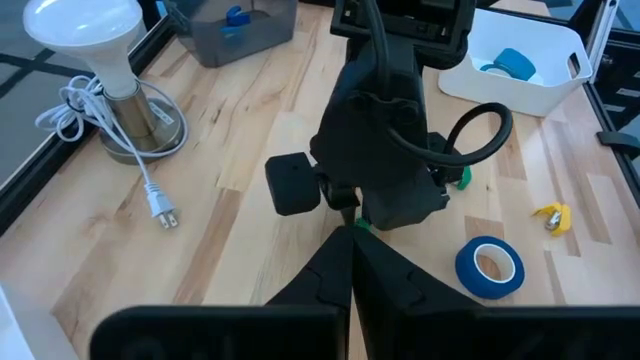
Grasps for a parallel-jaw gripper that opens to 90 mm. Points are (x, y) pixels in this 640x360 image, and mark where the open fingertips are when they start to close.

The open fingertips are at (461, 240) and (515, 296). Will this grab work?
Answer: Yes

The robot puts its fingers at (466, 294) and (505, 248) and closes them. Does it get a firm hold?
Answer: Yes

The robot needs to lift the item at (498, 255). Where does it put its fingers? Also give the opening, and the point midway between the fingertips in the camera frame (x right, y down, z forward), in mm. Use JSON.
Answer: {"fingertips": [[457, 238], [516, 303]], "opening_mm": 84, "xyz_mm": [175, 92, 345]}

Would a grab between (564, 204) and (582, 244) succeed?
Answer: No

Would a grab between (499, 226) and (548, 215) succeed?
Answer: No

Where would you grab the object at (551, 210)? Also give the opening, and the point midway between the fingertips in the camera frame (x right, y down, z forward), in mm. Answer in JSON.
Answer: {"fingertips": [[544, 242], [563, 201]], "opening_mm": 76, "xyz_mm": [283, 46, 391]}

